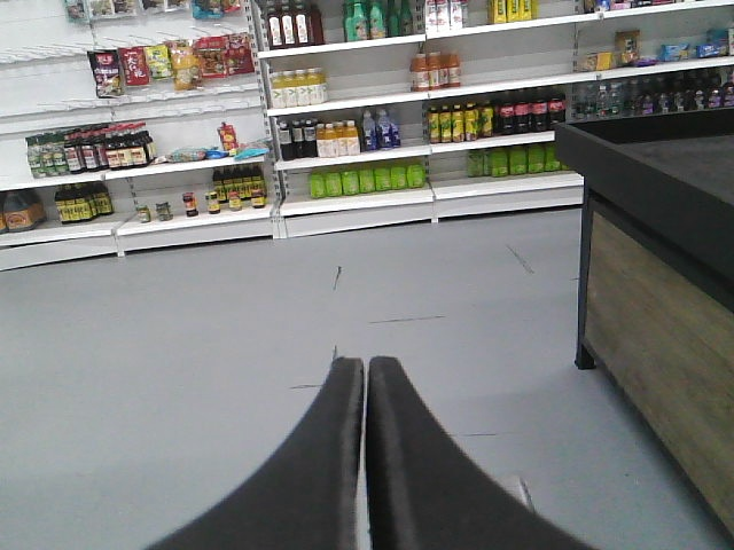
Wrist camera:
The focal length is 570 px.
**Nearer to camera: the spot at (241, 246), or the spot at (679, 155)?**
spot at (679, 155)

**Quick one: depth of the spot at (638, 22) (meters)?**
3.2

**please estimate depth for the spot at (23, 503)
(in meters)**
1.5

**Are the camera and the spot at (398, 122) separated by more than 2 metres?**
Yes.

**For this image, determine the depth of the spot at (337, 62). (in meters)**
3.3

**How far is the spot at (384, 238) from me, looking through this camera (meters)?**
3.0

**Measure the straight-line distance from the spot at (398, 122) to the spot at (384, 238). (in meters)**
0.8

